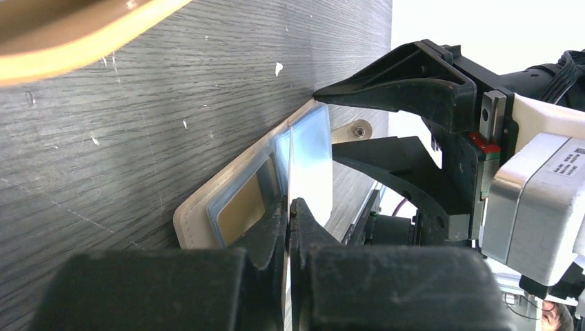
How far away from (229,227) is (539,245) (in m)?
0.12

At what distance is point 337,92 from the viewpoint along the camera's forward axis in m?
0.20

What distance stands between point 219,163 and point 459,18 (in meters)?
0.62

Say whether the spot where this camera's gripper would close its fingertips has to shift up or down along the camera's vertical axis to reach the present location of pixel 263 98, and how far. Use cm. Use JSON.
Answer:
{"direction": "up", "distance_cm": 5.5}

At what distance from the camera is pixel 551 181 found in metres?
0.09

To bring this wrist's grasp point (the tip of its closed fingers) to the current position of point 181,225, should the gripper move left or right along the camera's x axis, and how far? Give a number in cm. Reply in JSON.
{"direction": "left", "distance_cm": 3.8}

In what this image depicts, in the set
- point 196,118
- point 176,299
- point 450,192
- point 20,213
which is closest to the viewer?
point 176,299

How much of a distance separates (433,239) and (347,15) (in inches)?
11.19

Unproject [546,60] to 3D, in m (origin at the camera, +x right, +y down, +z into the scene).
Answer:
(0.456, -0.192, 0.529)

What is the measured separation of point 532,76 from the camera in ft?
0.55

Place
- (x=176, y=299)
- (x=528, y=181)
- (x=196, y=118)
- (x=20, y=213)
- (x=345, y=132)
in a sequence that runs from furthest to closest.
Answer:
(x=345, y=132)
(x=196, y=118)
(x=528, y=181)
(x=20, y=213)
(x=176, y=299)

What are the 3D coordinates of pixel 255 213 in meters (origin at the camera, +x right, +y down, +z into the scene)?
(-0.019, 0.024, 0.154)

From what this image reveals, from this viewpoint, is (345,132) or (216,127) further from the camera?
(345,132)

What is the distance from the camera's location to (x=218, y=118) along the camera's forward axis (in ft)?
0.42

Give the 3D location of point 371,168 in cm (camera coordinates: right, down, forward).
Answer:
(5.8, 0.1, 21.8)

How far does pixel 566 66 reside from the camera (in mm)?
161

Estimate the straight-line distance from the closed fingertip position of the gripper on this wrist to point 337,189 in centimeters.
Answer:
16.8

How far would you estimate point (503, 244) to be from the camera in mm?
108

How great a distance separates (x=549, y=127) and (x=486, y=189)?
0.157ft

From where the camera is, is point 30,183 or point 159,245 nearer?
point 30,183

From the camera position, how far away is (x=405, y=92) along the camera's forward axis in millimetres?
165

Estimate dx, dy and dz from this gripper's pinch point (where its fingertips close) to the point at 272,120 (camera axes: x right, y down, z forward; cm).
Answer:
(-0.9, -4.5, 2.4)

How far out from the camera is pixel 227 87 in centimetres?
13.3

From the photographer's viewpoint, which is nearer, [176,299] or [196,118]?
[176,299]

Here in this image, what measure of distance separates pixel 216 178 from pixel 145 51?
0.06 meters

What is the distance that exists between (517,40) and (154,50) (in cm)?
66.1

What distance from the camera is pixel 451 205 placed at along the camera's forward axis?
171 mm
